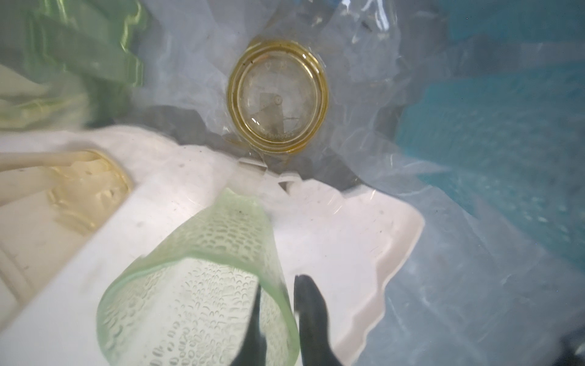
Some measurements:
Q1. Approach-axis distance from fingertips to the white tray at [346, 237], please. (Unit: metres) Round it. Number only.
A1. 0.06

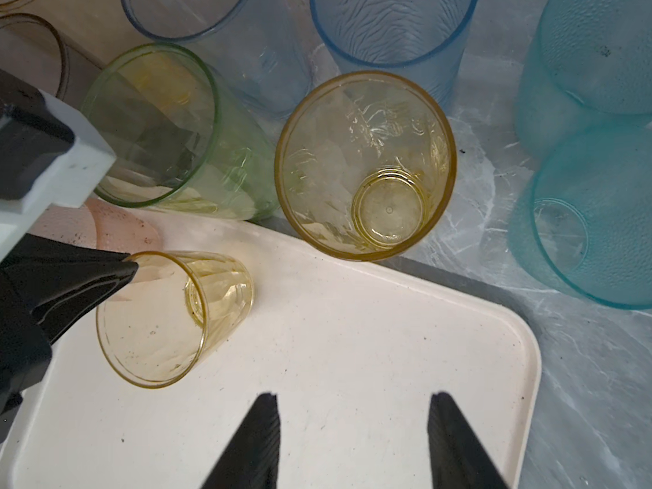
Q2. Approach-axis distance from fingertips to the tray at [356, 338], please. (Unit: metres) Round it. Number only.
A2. 0.15

